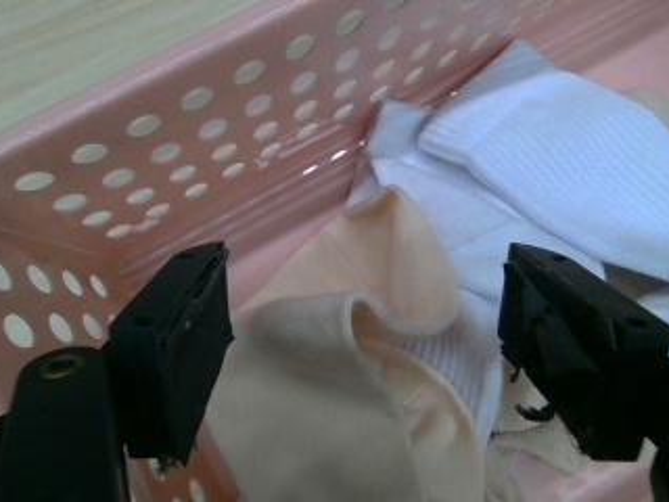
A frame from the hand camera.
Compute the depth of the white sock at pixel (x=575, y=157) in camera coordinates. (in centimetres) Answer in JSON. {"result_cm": 16.2}
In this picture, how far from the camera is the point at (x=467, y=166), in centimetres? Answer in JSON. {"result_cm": 16.1}
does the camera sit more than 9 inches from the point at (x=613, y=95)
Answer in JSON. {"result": false}
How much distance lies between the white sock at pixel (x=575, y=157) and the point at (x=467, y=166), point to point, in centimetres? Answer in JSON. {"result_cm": 3.9}
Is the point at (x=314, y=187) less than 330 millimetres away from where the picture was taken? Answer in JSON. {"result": true}
